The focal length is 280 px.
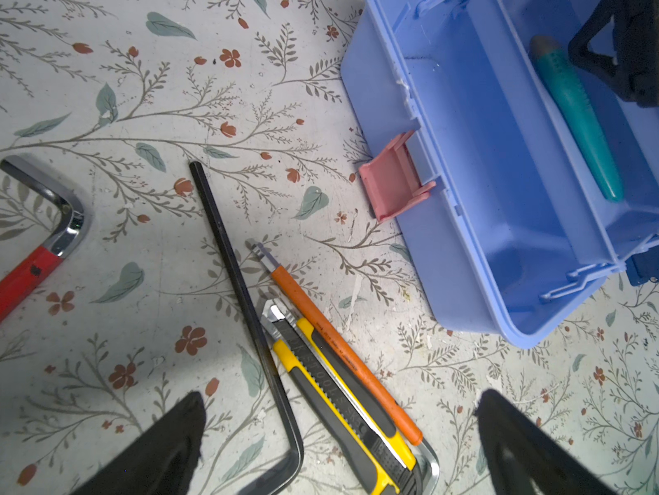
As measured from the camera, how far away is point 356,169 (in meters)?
0.245

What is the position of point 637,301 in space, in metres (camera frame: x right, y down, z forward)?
(0.424, 0.069, 0.361)

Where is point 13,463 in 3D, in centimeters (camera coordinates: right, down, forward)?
(-15.0, 9.5, 13.9)

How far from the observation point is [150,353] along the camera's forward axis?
0.166 meters

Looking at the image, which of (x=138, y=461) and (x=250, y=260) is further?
(x=250, y=260)

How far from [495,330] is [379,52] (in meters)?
0.199

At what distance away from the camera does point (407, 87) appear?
18.4cm

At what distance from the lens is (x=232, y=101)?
218 millimetres

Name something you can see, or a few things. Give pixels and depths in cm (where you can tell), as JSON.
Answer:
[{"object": "black hex key", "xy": [236, 279], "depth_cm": 18.3}, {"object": "orange-handled hex key", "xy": [343, 356], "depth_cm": 19.5}, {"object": "pink latch", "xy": [393, 182], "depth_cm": 21.8}, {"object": "red-handled hex key", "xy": [10, 287]}, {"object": "yellow utility knife", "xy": [331, 386], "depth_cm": 18.5}]

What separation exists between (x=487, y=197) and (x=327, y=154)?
7.21 inches

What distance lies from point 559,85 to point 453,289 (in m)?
0.207

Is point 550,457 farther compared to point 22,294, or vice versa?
point 22,294

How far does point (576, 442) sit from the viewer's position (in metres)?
0.266

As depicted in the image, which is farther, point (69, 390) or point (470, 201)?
point (470, 201)

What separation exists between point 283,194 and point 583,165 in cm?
27.3

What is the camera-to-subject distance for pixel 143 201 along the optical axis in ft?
0.597

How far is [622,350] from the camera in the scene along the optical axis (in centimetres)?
32.5

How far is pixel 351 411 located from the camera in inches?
7.30
